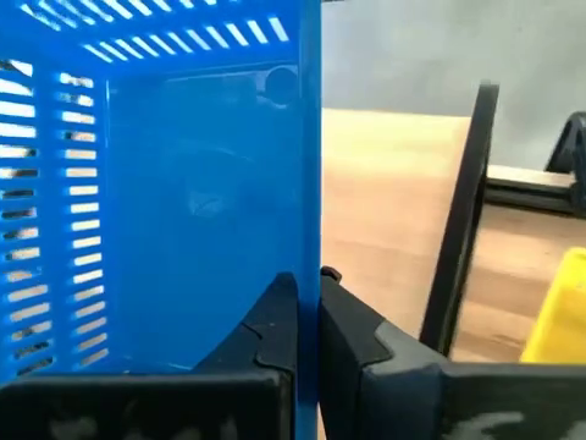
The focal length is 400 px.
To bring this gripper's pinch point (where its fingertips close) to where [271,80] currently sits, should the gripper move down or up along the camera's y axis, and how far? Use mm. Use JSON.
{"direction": "up", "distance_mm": 77}

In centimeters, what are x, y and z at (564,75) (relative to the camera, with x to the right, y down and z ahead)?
(88.4, -47.4, 135.4)

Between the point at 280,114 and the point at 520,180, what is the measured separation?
1.019 ft

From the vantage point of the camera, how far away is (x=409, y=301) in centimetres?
23.8

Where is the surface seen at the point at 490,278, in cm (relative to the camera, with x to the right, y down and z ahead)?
(17.7, 5.2, 37.0)

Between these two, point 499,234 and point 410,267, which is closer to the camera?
point 410,267

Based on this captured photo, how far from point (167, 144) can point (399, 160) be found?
0.167 metres

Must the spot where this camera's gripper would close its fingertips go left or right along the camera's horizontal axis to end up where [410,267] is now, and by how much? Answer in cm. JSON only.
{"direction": "right", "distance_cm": 6.9}

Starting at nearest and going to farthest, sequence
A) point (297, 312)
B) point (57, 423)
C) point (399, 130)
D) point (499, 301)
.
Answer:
point (57, 423)
point (297, 312)
point (399, 130)
point (499, 301)

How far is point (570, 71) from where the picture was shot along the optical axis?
1350 millimetres

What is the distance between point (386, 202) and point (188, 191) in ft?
0.478

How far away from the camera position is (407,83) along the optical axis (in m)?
1.531

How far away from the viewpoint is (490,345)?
35.0 cm

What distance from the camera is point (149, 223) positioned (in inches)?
7.01

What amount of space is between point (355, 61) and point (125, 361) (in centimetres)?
167.3

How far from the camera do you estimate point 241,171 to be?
0.168 meters

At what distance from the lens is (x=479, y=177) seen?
237mm

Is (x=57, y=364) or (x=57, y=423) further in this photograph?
(x=57, y=364)

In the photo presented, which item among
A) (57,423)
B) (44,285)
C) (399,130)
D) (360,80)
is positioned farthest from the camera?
(360,80)

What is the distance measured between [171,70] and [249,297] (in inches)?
4.20

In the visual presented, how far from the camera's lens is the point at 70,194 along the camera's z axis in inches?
6.49

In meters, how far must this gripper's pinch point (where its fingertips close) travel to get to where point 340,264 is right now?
0.158

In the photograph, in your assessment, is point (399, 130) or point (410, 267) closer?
point (410, 267)

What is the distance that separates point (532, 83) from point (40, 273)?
5.228 feet

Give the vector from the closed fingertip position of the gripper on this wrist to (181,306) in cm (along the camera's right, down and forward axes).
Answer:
(-5.3, 2.0, 6.7)

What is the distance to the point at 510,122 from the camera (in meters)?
1.349

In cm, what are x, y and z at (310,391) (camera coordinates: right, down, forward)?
(0.4, 3.9, 9.0)
